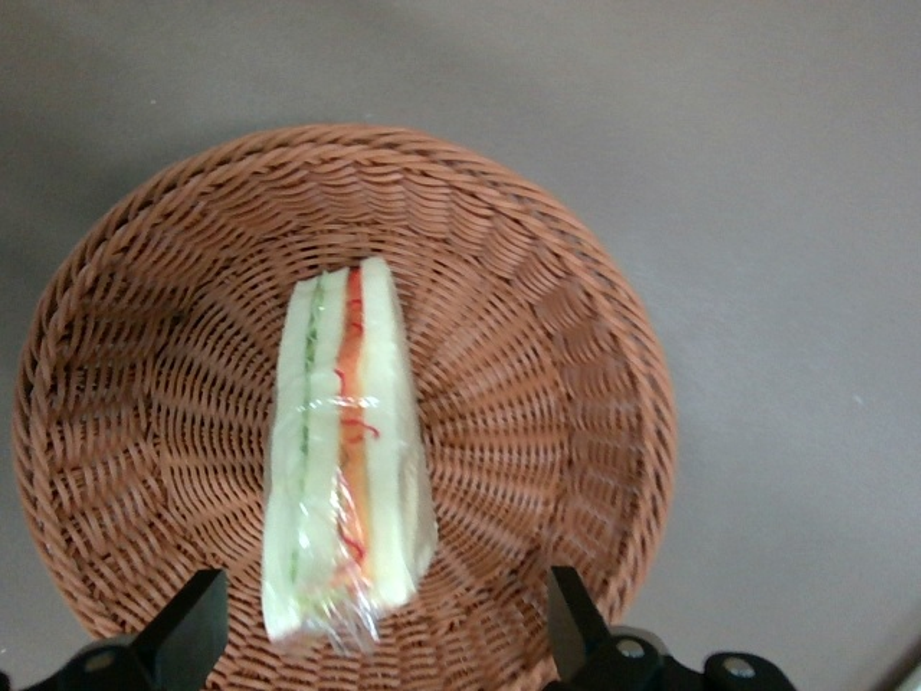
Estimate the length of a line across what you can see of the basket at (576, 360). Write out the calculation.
Real span: about 28.4 cm
Edges: (15, 408), (674, 408)
Span in the image = 674 - 15 = 659 px
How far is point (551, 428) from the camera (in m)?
0.29
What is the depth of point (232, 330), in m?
0.28
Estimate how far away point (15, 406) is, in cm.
23.7
